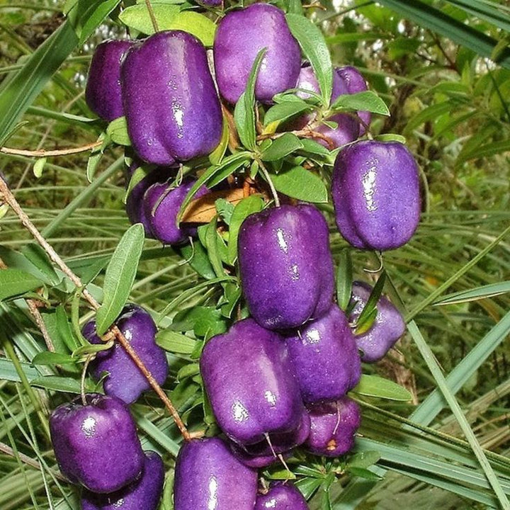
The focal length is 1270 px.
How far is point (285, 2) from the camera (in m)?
0.226
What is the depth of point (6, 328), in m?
0.258
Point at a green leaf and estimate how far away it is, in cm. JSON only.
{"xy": [120, 277], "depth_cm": 22.2}
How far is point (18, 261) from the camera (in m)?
0.260
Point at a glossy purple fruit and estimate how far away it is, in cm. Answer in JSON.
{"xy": [171, 98], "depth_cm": 20.4}
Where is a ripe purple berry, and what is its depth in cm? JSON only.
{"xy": [286, 265], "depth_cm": 19.7}
